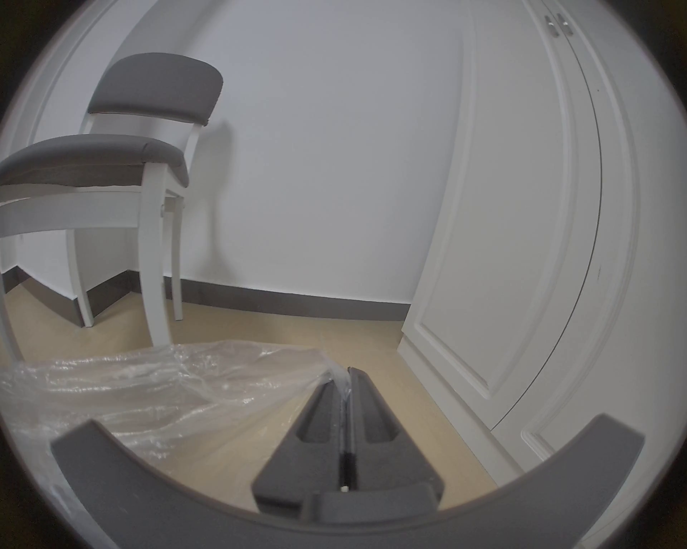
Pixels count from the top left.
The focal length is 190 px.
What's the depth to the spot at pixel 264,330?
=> approximately 56.9 cm
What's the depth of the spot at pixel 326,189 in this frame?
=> approximately 59.4 cm
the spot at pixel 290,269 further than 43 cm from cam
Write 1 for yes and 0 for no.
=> 1
